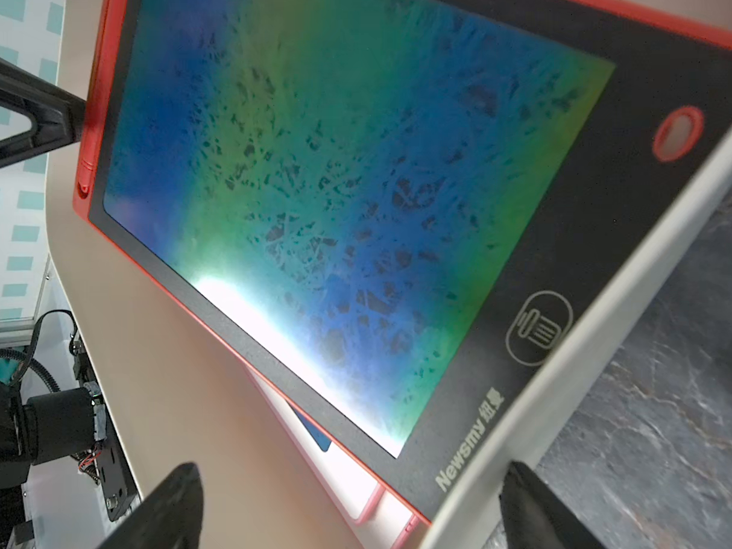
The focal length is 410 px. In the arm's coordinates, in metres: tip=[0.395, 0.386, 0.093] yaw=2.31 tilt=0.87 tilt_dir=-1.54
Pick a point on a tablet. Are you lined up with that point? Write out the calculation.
Tablet: at (395, 137)
Where the gripper would land if lowered vertically: (418, 461)
Offset right in the picture ≈ -0.002 m
Offset up in the picture ≈ 0.086 m
Picture right, in the arm's axes = (cos(yaw), sin(yaw)) = (cos(2.31), sin(2.31)) = (-0.674, 0.739)
Picture up, in the arm's axes = (-sin(yaw), cos(yaw)) = (-0.739, -0.674)
Move = offset right * picture right + offset up * picture up = -0.002 * (-0.674, 0.739) + 0.086 * (-0.739, -0.674) = (-0.062, -0.059) m
New position = tip + move = (0.395, 0.386) + (-0.062, -0.059) = (0.333, 0.327) m
Length of the move = sqrt((-0.062)^2 + (-0.059)^2) = 0.086 m
Lined up (within 0.02 m)? 0.086 >= 0.02, so no
